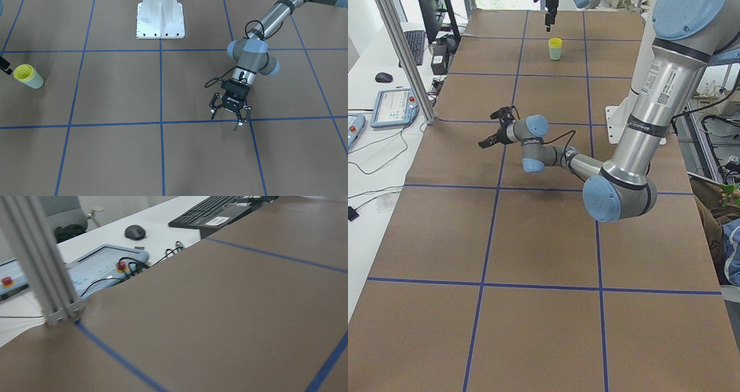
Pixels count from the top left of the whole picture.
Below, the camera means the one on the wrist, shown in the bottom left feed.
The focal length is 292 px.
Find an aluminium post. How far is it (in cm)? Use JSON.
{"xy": [34, 242], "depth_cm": 43.8}
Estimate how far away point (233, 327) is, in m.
0.404
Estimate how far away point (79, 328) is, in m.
0.469
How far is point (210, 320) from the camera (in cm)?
42.5
